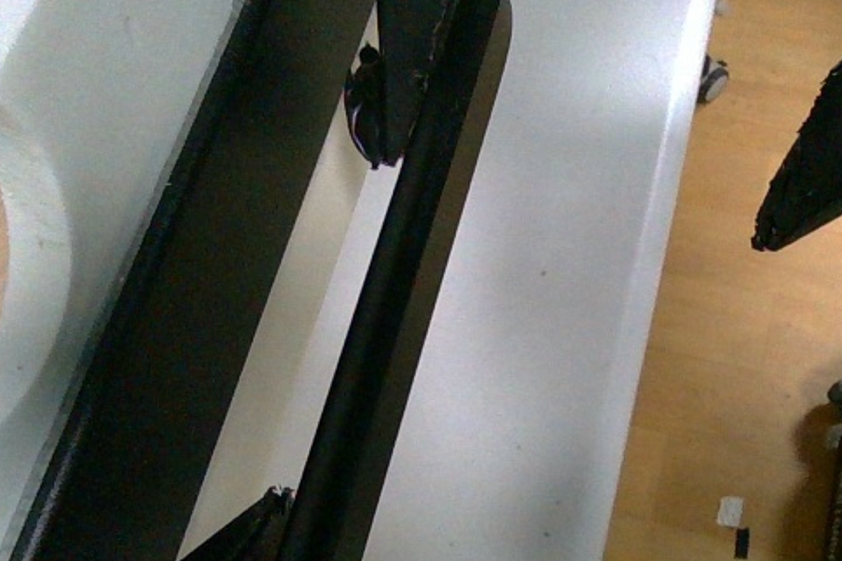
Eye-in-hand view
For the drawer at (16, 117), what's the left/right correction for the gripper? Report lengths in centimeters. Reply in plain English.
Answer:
6.1 centimeters left, roughly.
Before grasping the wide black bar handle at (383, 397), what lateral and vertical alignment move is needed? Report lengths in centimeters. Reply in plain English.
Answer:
2.5 centimeters left and 1.7 centimeters up should do it.
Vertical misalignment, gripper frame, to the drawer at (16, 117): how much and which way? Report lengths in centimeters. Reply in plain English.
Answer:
Jog 5.4 centimeters up.
